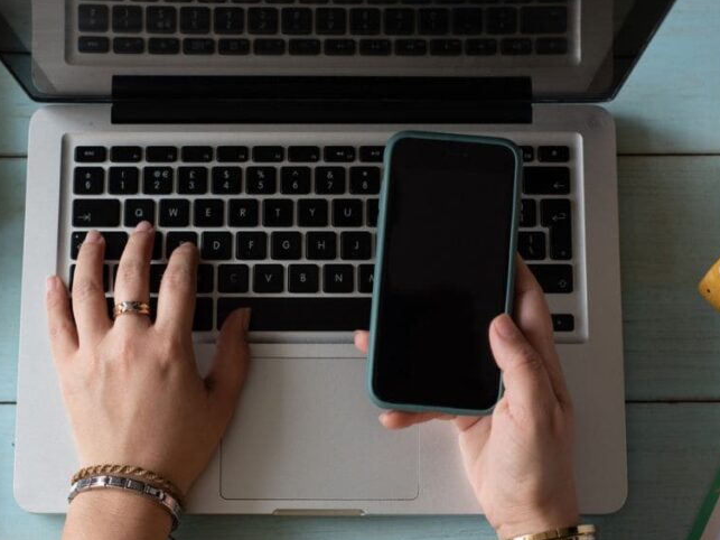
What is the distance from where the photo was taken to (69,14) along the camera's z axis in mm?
586

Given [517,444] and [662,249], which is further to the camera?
[662,249]

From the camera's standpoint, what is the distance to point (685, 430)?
67 centimetres

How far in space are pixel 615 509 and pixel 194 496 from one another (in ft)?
0.98

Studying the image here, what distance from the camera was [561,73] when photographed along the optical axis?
654 mm

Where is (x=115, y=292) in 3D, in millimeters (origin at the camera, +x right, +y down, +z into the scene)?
(-175, 17, 638)

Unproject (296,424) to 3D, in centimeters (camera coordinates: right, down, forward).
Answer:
(-5, 11, 63)

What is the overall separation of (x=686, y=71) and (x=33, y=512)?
0.60m

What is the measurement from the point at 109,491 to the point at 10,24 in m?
0.32

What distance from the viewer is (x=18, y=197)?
0.70 m

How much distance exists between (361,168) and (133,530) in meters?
0.30

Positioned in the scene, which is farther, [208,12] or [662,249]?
[662,249]

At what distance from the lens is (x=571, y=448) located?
0.61 meters

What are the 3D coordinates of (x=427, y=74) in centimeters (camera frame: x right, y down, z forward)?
(5, -14, 65)

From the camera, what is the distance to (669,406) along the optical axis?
0.67 meters

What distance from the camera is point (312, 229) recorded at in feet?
2.15

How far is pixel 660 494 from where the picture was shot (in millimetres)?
656

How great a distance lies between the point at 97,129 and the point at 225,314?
6.7 inches

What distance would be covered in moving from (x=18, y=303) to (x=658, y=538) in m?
0.51

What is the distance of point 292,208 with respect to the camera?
66cm
